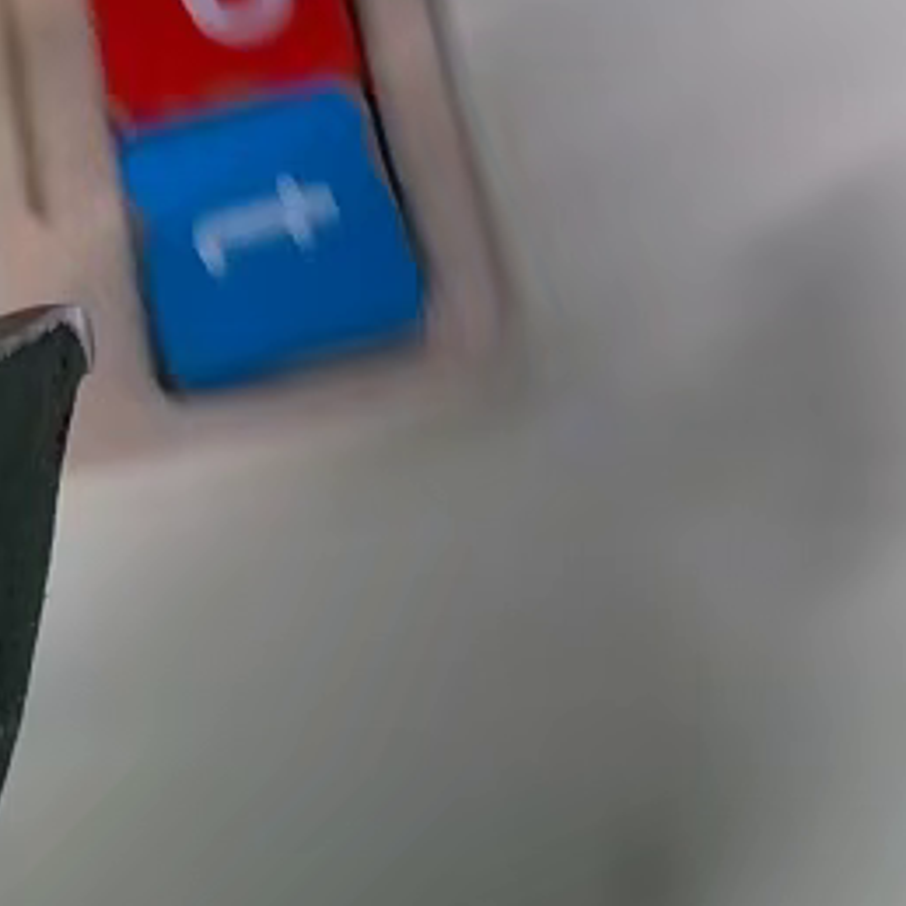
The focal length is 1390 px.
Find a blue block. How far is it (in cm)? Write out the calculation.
Pixel: (274, 236)
Edge pixels: (144, 270), (398, 203)
Size in the image = √((398 − 144)² + (270 − 203)²) = 263 px
Physical size ≈ 3.1 cm
Distance = focal length × physical size / size in the image = 1390 × 3.1 / 263 = 16.4 cm
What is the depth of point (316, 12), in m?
0.175
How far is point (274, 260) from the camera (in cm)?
16.6
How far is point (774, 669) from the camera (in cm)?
15.7
